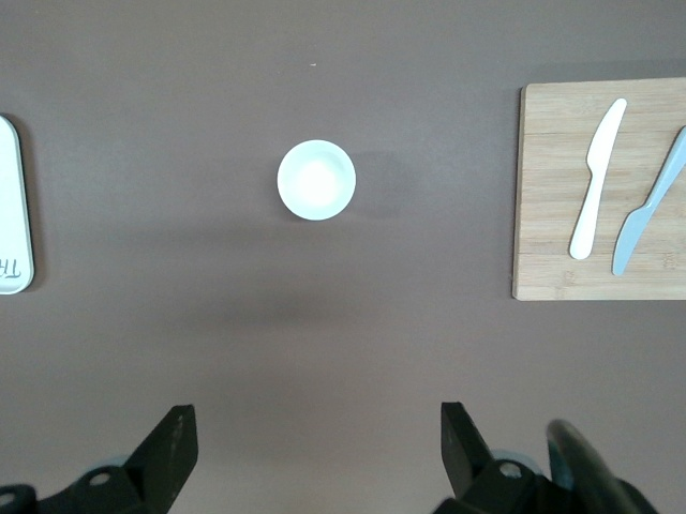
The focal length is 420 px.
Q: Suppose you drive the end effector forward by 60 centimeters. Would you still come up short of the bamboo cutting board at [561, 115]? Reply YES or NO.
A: NO
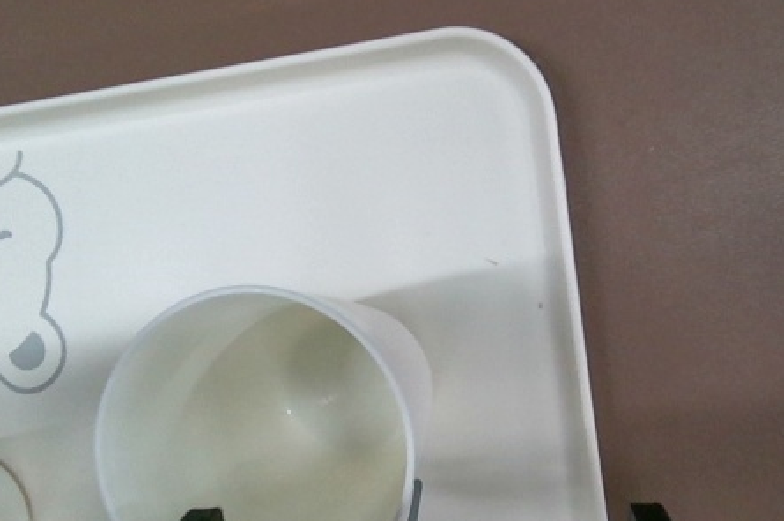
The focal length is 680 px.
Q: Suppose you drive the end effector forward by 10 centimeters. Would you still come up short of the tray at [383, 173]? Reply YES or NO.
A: NO
